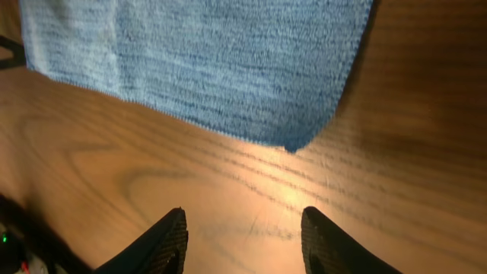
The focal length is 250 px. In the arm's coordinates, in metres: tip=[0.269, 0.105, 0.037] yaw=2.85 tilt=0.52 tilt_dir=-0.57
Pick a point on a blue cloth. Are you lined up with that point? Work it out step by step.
Blue cloth: pixel (236, 64)
Where the gripper would land: (286, 175)
Error right in the image ≈ -0.031 m
Error up in the image ≈ 0.059 m
Image right, in the arm's axes = (cos(yaw), sin(yaw)) = (cos(2.85), sin(2.85)) = (-0.958, 0.287)
Image up, in the arm's axes = (-sin(yaw), cos(yaw)) = (-0.287, -0.958)
Move = error right × image right + error up × image up = -0.031 × (-0.958, 0.287) + 0.059 × (-0.287, -0.958) = (0.013, -0.065) m
Goal = tip + move = (0.269, 0.105) + (0.013, -0.065) = (0.282, 0.040) m
Length of the move = √(0.013² + (-0.065)²) = 0.066 m
Lined up (within 0.02 m)? 0.066 ≥ 0.02, so no
